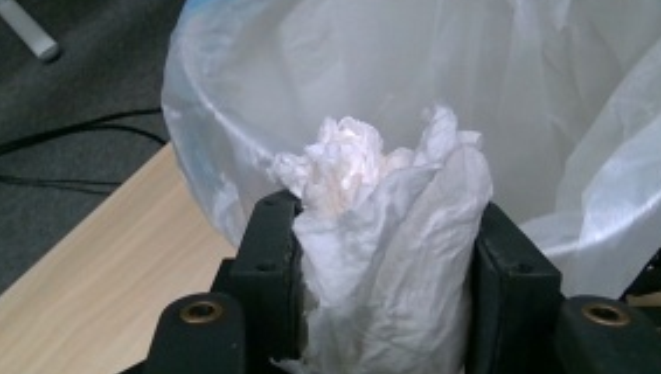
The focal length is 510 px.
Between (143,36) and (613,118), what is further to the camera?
(143,36)

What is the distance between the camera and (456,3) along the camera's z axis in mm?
296

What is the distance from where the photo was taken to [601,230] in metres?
0.149

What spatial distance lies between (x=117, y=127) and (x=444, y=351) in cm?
147.2

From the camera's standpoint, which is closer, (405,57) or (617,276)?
(617,276)

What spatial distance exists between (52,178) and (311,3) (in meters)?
1.297

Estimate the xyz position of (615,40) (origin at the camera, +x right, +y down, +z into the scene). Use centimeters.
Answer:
(13.8, -7.1, 24.7)

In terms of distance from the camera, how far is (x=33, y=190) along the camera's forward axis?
1.339 meters

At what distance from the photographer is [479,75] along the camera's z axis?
31.3 cm

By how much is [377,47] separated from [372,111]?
0.042 metres

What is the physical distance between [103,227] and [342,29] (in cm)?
30.4

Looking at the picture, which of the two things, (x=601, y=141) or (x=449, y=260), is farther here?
(x=601, y=141)

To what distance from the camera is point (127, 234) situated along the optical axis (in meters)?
0.464

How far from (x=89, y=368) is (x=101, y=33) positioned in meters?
1.465

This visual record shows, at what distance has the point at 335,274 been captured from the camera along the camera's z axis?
0.269ft

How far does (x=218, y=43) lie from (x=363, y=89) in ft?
0.424

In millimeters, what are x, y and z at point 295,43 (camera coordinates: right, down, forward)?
(-20, -80, 287)

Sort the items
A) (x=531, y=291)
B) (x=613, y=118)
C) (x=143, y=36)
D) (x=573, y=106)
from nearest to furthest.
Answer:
(x=531, y=291) → (x=613, y=118) → (x=573, y=106) → (x=143, y=36)

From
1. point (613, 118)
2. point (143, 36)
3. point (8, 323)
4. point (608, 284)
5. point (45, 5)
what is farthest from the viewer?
point (45, 5)

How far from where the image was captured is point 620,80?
252 millimetres

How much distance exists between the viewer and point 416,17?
0.312 metres

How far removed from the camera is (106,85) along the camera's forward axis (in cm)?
149.6

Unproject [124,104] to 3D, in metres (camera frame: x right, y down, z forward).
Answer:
(-0.583, -0.234, 1.445)
